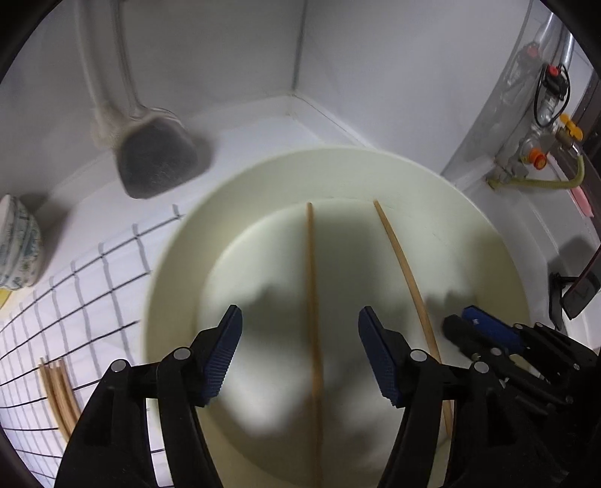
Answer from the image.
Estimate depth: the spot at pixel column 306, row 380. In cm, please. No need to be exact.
14 cm.
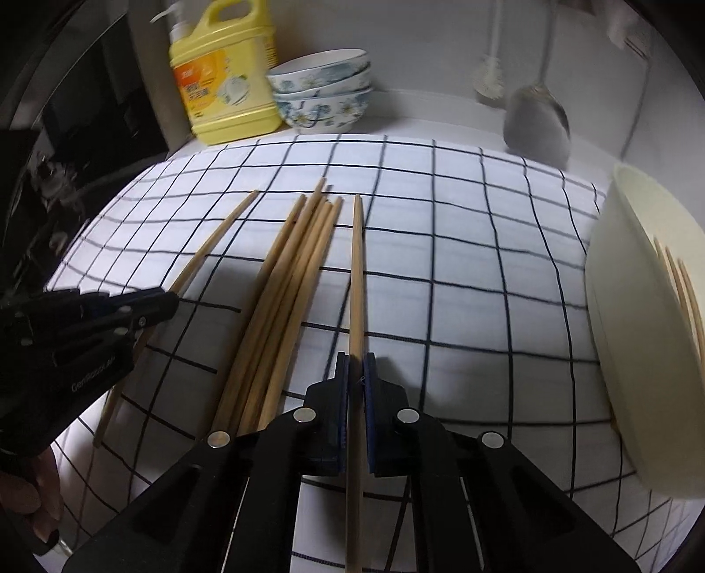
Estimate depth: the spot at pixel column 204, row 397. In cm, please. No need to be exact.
12 cm.
